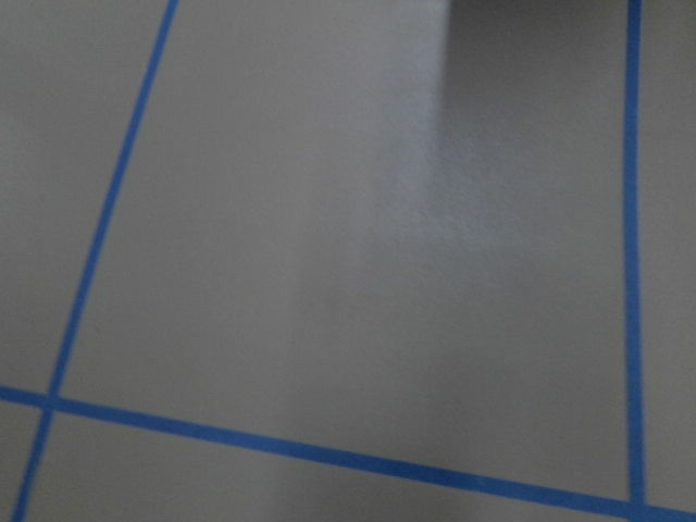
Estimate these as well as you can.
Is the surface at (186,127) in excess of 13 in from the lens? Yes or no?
Yes
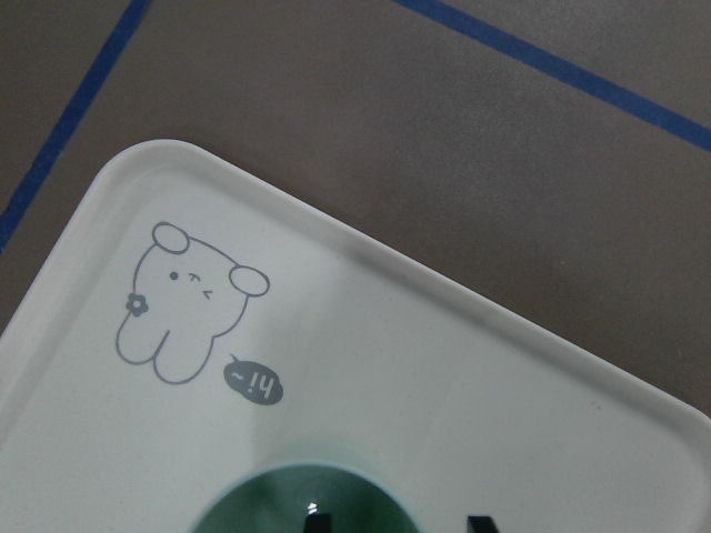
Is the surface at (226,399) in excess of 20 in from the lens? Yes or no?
No
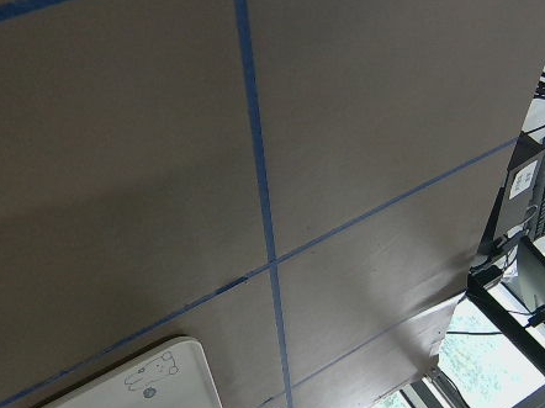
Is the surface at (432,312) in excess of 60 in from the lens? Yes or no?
No
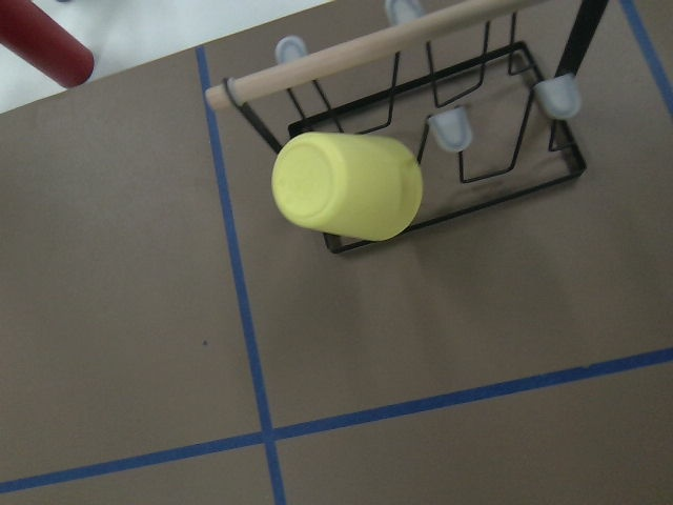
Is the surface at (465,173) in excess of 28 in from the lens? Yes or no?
No
